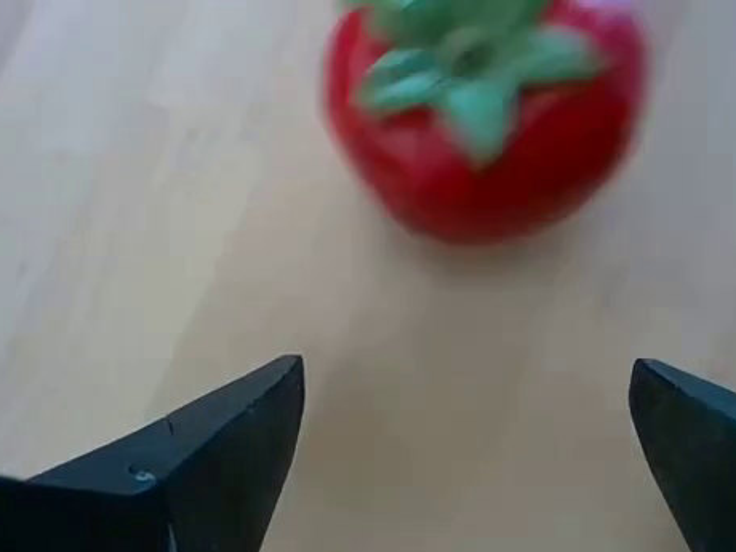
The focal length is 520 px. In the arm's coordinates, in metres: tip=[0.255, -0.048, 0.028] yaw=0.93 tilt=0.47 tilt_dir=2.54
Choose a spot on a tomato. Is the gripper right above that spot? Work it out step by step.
Tomato: pixel (469, 202)
Going straight down, the gripper lands at: (443, 376)
Error right in the picture ≈ 0.004 m
Error up in the picture ≈ 0.037 m
Picture right, in the arm's axes = (cos(yaw), sin(yaw)) = (cos(0.93), sin(0.93)) = (0.598, 0.802)
Picture up, in the arm's axes = (-sin(yaw), cos(yaw)) = (-0.802, 0.598)
Move = error right × picture right + error up × picture up = 0.004 × (0.598, 0.802) + 0.037 × (-0.802, 0.598) = (-0.027, 0.025) m
Goal = tip + move = (0.255, -0.048) + (-0.027, 0.025) = (0.228, -0.023) m
Distance to move = √((-0.027)² + 0.025²) = 0.037 m
Lined up (within 0.02 m)? 0.037 ≥ 0.02, so no
